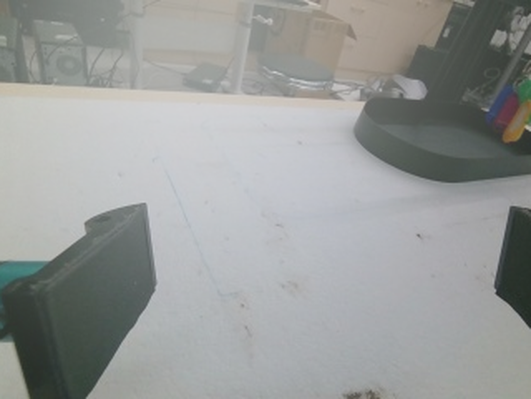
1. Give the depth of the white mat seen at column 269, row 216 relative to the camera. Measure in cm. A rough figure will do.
27 cm
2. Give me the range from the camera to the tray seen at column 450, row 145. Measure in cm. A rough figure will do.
49 cm
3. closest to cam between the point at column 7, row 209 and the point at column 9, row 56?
The point at column 7, row 209
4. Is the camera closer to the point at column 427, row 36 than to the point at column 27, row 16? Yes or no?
No
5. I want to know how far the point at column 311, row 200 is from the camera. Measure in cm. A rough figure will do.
30 cm
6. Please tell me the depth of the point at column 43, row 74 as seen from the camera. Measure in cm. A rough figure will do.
145 cm
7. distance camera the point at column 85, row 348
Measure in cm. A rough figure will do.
6 cm
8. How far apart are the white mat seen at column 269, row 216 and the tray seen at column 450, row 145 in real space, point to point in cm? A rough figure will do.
36 cm
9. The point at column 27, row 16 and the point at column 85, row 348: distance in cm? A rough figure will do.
247 cm
